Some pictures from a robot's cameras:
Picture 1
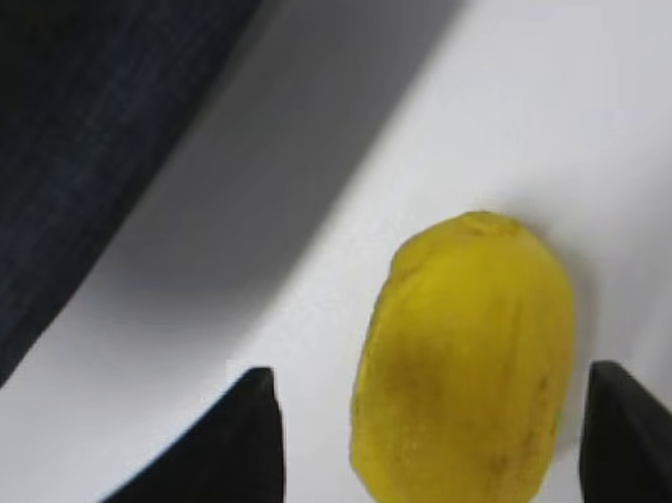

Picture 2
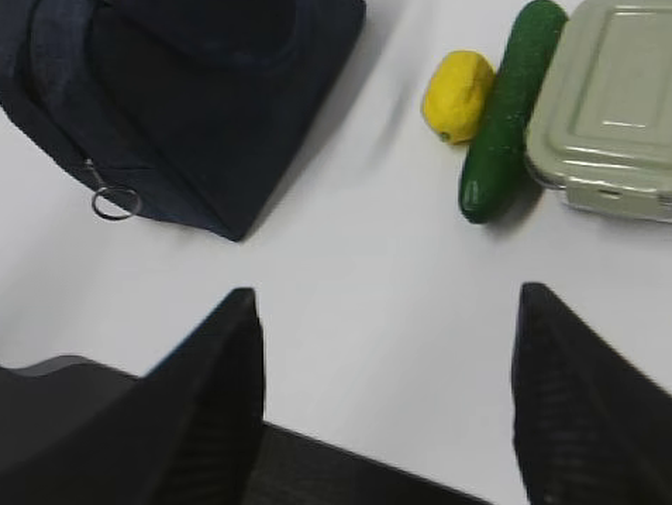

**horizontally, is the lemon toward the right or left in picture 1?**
right

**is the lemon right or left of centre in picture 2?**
right

